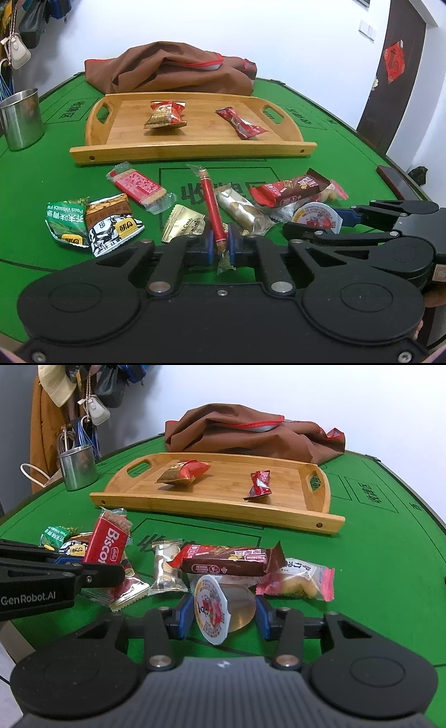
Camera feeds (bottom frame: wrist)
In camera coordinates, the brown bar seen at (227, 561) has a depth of 6.4 inches.
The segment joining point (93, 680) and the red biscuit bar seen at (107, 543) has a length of 5.6 inches.
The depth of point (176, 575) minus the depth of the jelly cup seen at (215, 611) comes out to 2.5 inches.
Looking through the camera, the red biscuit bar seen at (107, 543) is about 6.5 inches away.
